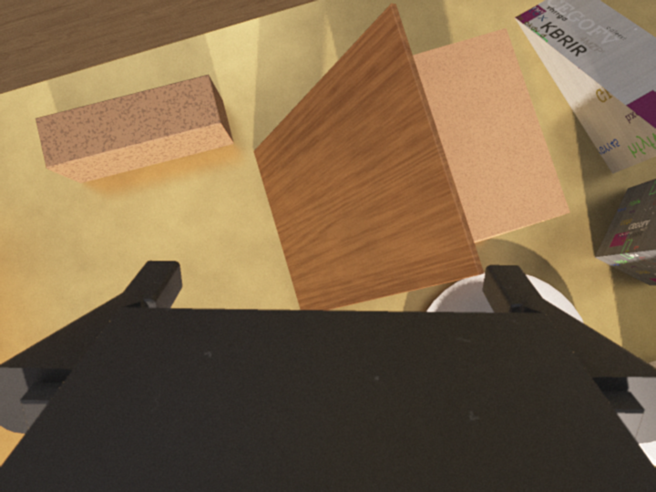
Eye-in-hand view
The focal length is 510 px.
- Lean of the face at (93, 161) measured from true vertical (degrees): 0
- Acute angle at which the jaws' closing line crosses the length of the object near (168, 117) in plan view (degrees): 15
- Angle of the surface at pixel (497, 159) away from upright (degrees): 90
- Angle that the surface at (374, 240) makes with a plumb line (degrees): 30
